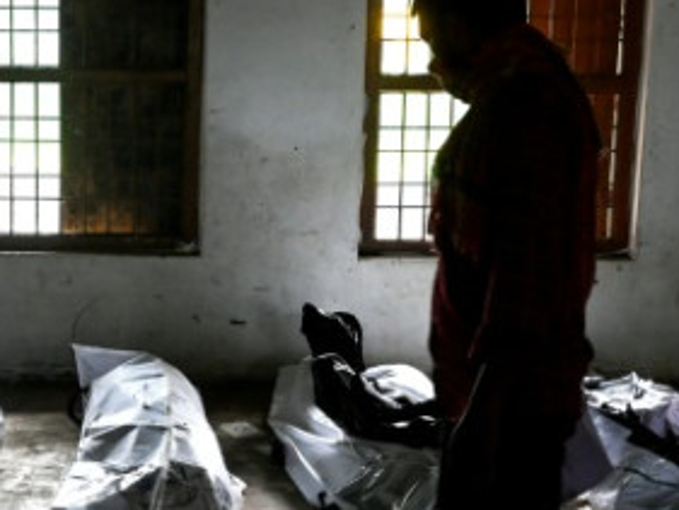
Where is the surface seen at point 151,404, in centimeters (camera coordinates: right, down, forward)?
(-63, 50, 447)

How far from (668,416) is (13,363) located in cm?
275

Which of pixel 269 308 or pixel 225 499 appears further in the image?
pixel 269 308

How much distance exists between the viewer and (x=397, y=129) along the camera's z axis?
6.07 meters

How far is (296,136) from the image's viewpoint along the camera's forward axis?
5887 mm

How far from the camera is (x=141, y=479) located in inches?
156

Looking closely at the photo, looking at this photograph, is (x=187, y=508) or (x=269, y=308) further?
(x=269, y=308)

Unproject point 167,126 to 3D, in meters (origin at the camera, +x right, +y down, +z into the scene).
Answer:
(-0.75, -0.56, 5.85)

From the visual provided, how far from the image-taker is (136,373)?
4960mm

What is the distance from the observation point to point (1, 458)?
4.69 m

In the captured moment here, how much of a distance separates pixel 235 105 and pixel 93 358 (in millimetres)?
1303

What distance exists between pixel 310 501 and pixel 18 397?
166cm

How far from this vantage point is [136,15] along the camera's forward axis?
574 centimetres

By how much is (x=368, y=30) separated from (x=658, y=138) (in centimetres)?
137

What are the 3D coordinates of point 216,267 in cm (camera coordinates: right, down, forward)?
(-54, 5, 587)

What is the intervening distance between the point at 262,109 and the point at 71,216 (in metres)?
0.95

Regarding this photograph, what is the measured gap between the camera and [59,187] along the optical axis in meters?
5.79

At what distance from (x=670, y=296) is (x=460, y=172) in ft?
13.1

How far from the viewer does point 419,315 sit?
19.9 ft

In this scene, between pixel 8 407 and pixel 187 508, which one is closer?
pixel 187 508

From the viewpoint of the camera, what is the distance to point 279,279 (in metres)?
5.94
